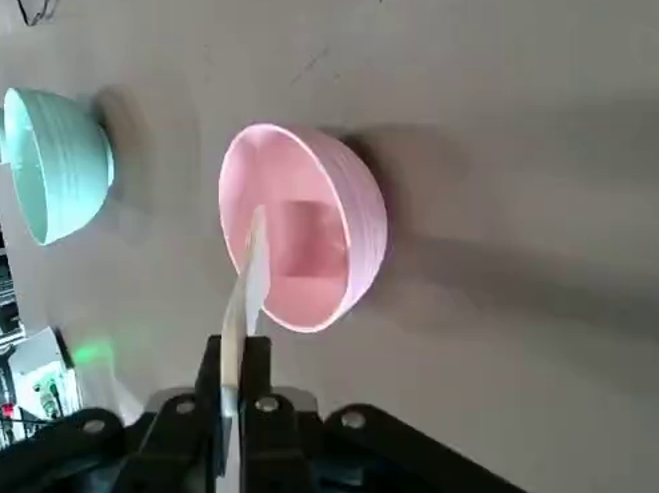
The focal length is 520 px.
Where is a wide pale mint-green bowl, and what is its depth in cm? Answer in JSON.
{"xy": [60, 151], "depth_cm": 57.6}
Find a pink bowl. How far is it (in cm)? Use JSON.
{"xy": [318, 193], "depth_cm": 32.6}
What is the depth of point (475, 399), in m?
0.272
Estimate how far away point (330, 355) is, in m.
0.368
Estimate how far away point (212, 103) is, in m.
0.435
